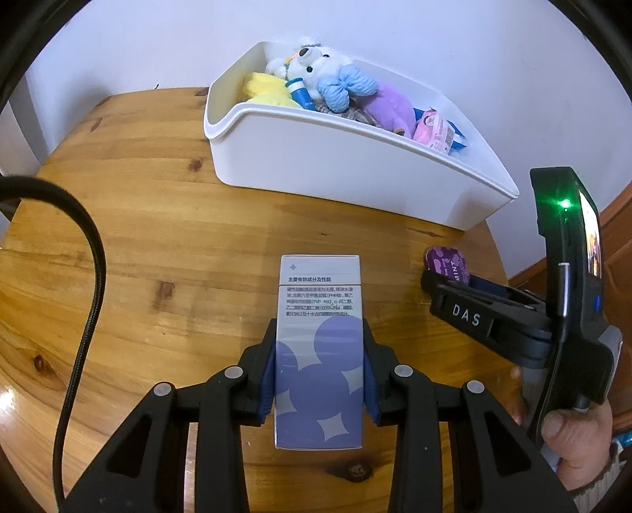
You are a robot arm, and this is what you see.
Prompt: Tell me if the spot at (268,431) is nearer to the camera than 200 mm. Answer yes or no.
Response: Yes

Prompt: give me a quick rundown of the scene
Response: A gripper is closed around a purple and white carton over a wooden table. Behind it is a white bin with plush toys and other small items, against a pale wall. On the right, a hand holds a second black device marked DAS with a green light on.

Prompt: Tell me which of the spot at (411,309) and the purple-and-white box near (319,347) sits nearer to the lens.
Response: The purple-and-white box near (319,347)

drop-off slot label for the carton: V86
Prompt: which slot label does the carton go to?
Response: The carton goes to V86.

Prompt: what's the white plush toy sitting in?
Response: the white bin

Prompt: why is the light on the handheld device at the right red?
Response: It's not red, the light is green.

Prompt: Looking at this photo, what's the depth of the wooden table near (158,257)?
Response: 157 mm

